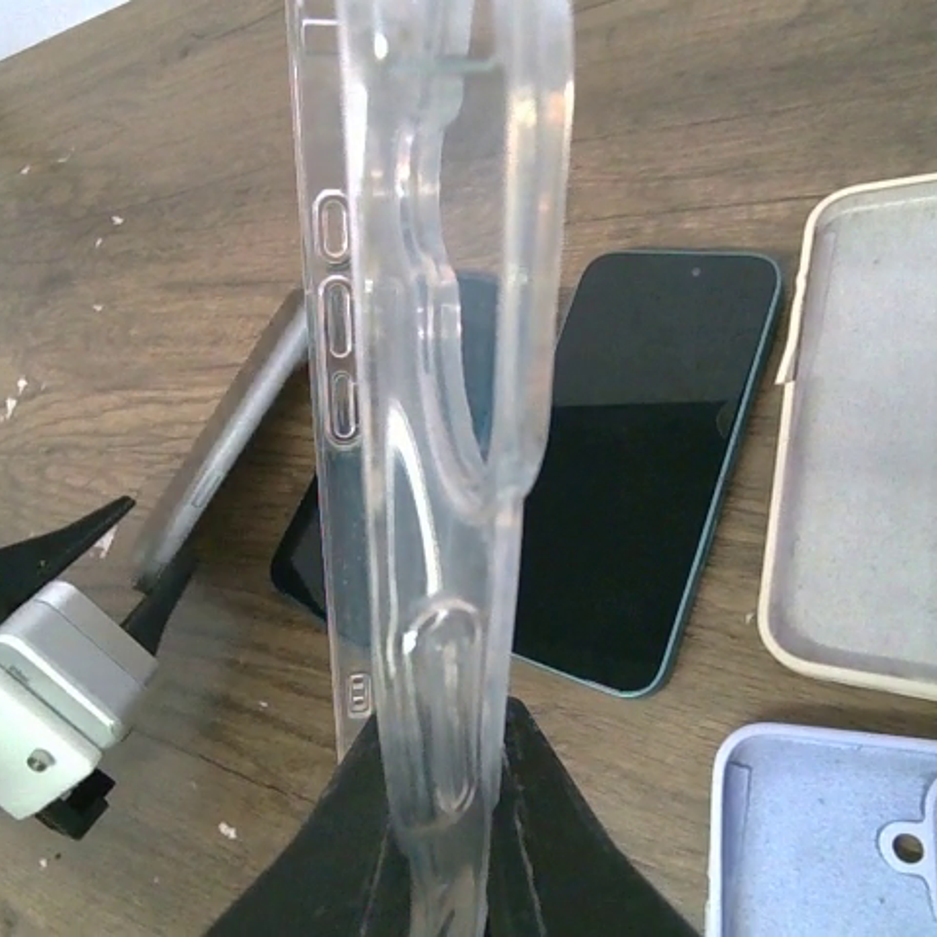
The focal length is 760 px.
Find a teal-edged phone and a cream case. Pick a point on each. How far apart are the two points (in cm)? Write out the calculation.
Teal-edged phone: pixel (637, 469), depth: about 24.3 cm
Cream case: pixel (930, 449), depth: about 20.5 cm
Offset in the image plane: about 7.1 cm
Depth offset = 24.3 - 20.5 = 3.8 cm
Total distance = sqrt(offset in the image plane^2 + depth offset^2) = sqrt(7.1^2 + 3.8^2) = 8.1 cm
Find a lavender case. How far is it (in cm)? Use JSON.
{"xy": [891, 840], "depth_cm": 18.1}
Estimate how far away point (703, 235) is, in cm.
27.0
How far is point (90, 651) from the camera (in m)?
0.238
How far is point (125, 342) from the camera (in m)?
0.442
